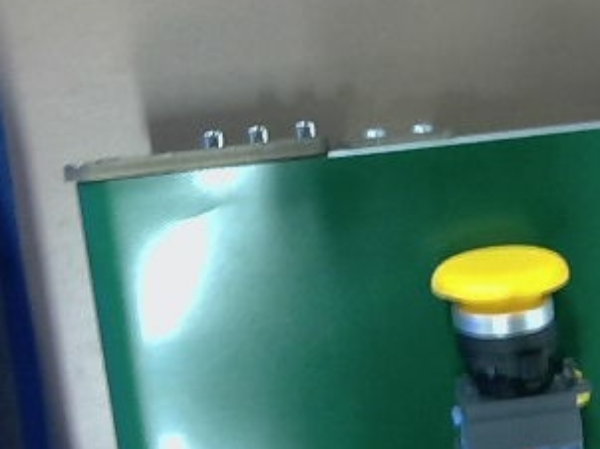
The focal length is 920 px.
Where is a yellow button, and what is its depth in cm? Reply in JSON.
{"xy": [497, 279], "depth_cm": 27.2}
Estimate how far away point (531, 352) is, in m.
0.276
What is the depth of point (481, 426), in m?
0.277
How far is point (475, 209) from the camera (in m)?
0.283
